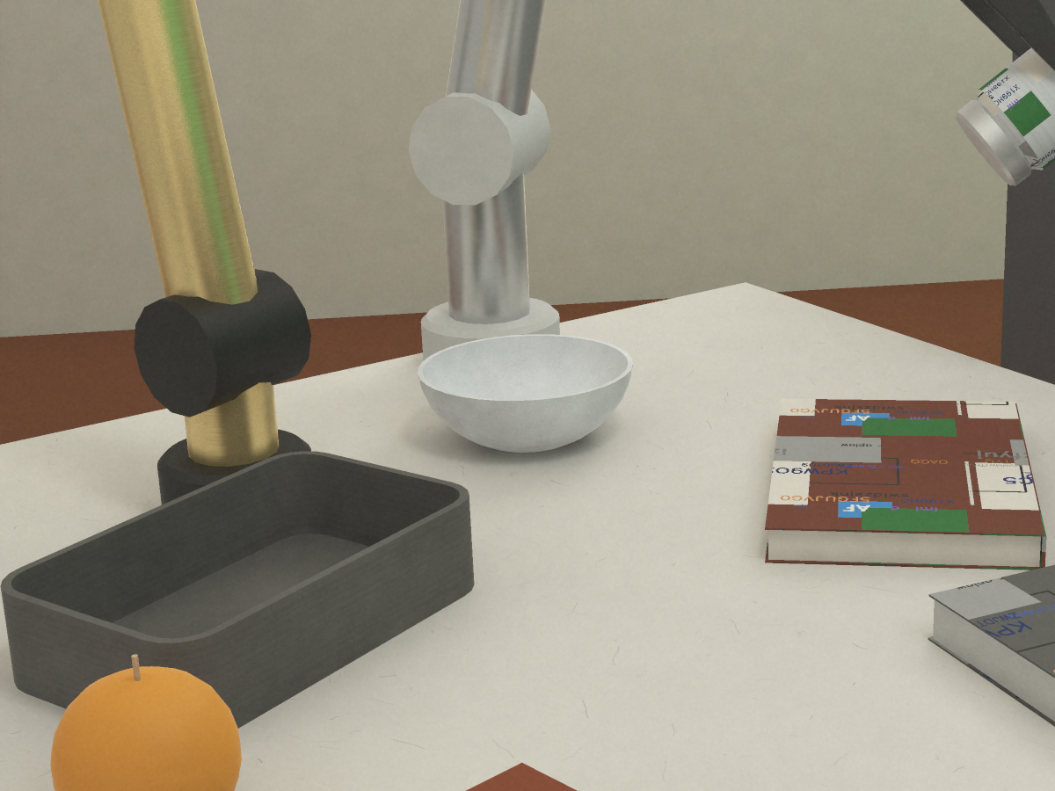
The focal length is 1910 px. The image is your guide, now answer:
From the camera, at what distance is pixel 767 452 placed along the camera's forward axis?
44.34 inches

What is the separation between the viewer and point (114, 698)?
72.2 centimetres

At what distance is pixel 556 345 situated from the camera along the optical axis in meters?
1.21

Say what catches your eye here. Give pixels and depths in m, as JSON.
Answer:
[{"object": "tray", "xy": [239, 568], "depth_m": 0.990}, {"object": "book", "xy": [903, 486], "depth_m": 1.014}]

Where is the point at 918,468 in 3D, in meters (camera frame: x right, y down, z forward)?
(0.212, 0.040, 1.037)

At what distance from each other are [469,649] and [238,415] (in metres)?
0.22

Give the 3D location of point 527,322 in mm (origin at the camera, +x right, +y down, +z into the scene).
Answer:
(0, -49, 1279)

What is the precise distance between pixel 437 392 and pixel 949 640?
36.7cm

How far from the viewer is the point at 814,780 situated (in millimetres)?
769

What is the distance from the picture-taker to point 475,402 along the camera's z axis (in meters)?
1.10

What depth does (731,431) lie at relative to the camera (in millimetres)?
1162

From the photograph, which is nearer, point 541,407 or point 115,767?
point 115,767

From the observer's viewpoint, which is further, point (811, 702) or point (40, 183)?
point (40, 183)

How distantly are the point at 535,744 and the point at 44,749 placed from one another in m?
0.21

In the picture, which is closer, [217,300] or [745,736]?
[745,736]

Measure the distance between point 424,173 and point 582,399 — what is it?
0.23 meters

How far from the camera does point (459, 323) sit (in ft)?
4.21

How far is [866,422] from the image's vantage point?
3.645 feet
